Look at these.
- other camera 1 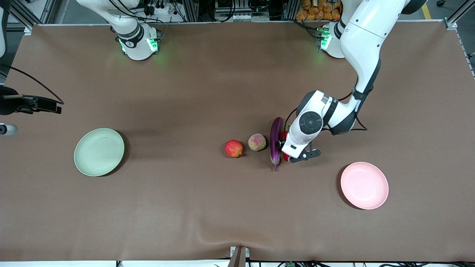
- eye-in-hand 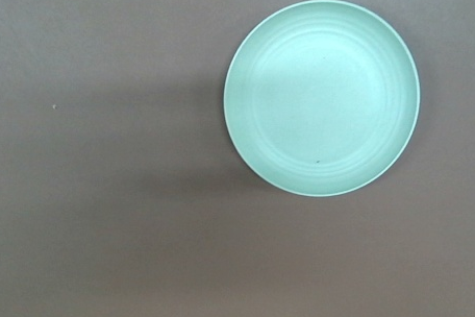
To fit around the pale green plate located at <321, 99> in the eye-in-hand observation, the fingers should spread 23 centimeters.
